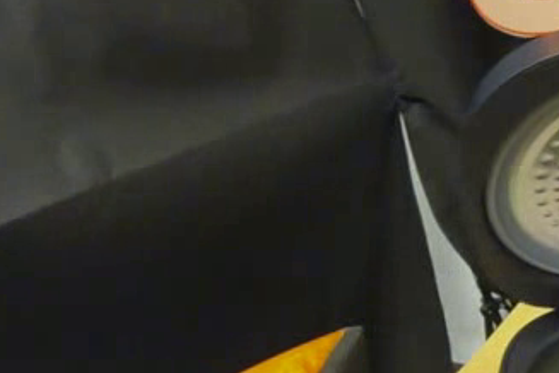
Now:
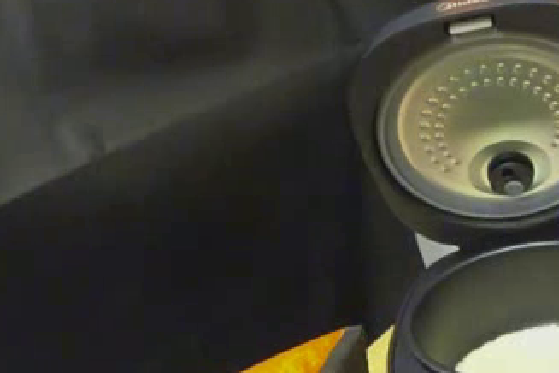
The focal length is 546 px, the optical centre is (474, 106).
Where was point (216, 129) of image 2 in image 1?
[237, 156]
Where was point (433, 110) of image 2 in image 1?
[556, 156]
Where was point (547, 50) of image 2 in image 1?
out of view
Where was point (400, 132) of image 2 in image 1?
[515, 181]
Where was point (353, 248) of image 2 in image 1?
[374, 302]
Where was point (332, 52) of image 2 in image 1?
[362, 77]
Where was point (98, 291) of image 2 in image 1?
[96, 333]
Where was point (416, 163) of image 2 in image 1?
[524, 217]
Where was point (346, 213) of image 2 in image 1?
[366, 251]
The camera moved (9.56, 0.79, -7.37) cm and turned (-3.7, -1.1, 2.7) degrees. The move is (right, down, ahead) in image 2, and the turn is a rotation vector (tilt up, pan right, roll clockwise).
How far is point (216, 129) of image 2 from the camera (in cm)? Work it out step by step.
Same point in image 1: (237, 156)
Lens distortion: too large to triangulate
Depth ≈ 84.0 cm
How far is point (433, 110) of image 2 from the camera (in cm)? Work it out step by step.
Same point in image 1: (556, 156)
Lens distortion: too large to triangulate
Depth ≈ 43.4 cm
